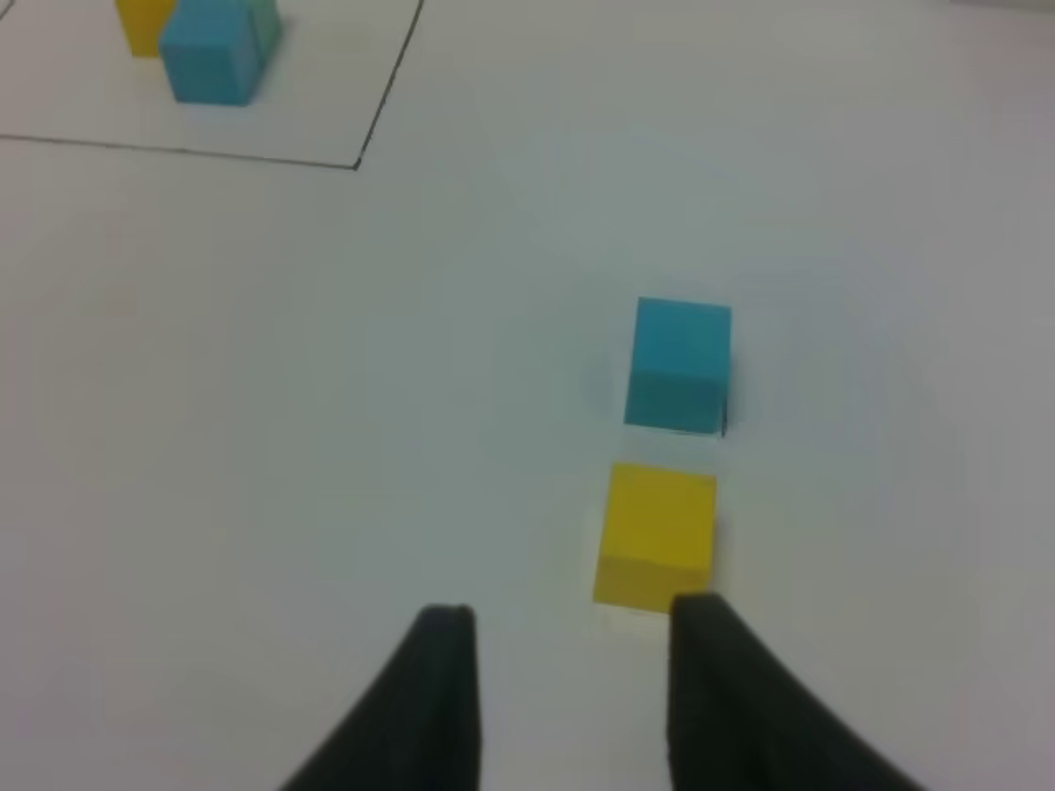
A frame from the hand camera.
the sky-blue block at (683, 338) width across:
40 millimeters
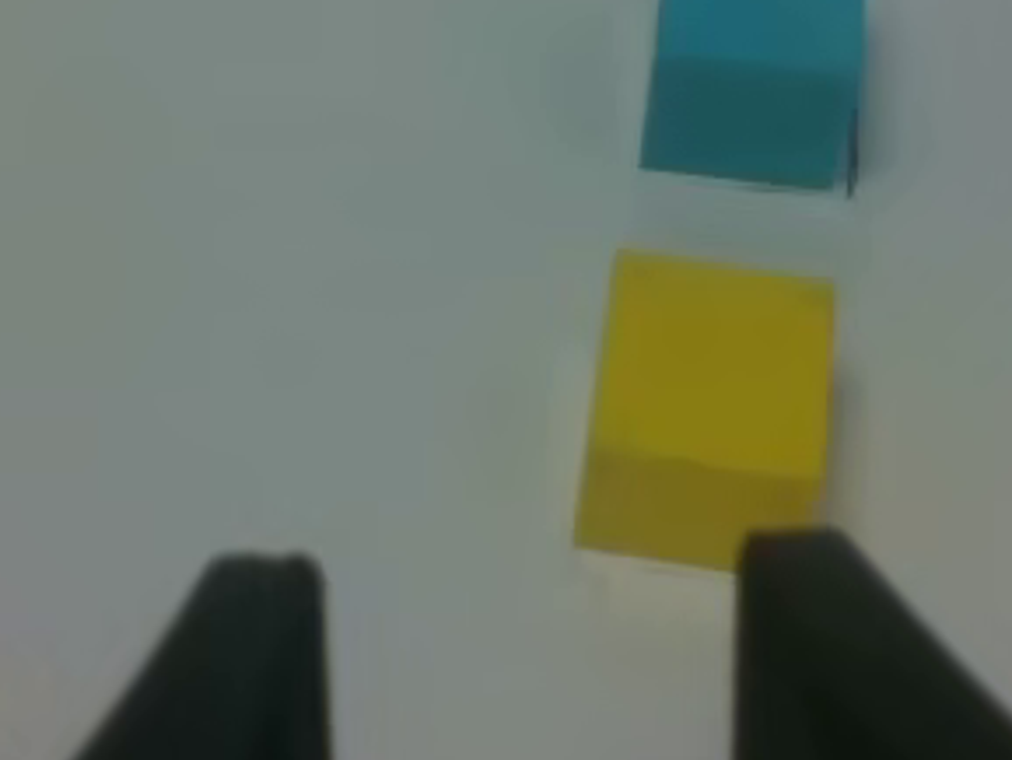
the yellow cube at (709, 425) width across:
39 millimeters
